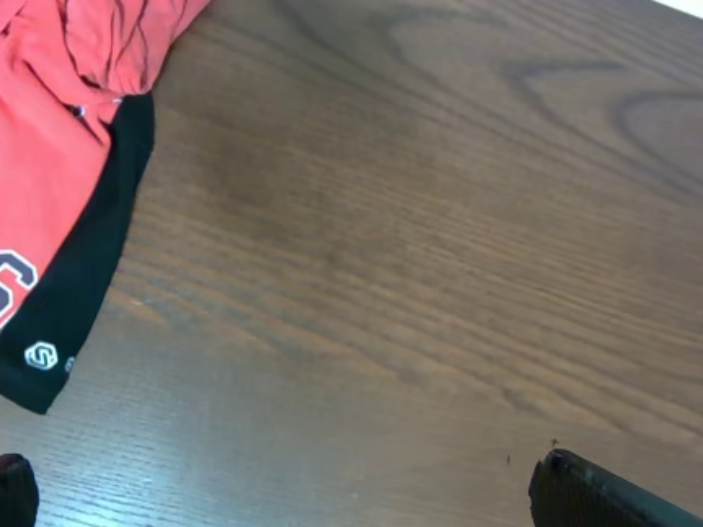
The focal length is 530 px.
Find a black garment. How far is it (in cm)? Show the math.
Location: (26, 364)
Opposite edges: (9, 397), (154, 131)
Size in pixels = √((154 − 9)² + (397 − 131)²) = 303 px
True size ≈ 19.3 cm
Distance = focal length × true size ÷ size in pixels = 530 × 19.3 ÷ 303 = 33.8 cm
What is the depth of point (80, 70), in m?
0.31
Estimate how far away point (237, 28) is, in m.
0.38
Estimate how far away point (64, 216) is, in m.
0.33
